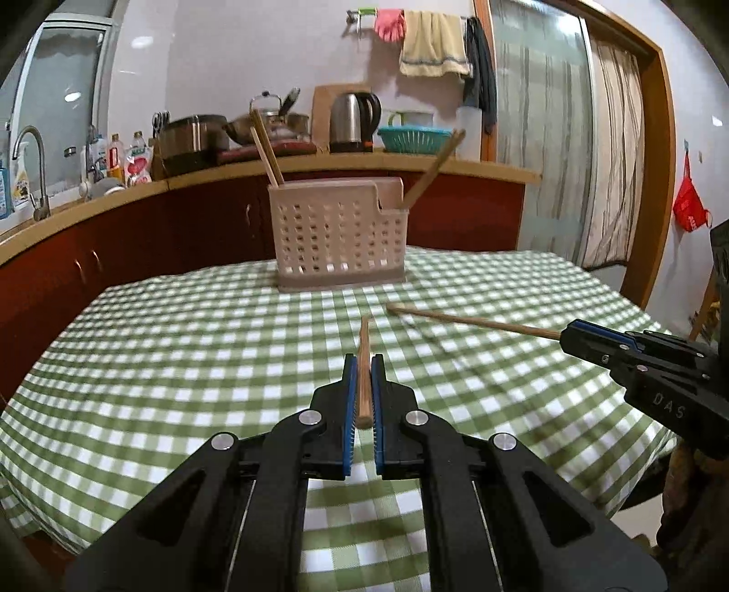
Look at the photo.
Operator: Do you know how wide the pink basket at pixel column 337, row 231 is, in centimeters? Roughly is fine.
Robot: 18 centimeters
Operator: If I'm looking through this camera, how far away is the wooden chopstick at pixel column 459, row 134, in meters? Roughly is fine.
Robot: 0.29 meters
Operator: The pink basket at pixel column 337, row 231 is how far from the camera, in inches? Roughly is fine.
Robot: 14 inches
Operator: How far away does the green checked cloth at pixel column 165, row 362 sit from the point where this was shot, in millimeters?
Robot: 236 millimeters
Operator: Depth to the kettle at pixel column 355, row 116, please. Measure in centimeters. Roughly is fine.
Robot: 77 centimeters
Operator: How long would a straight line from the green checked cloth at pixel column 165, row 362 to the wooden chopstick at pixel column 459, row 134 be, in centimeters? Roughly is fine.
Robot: 42 centimeters
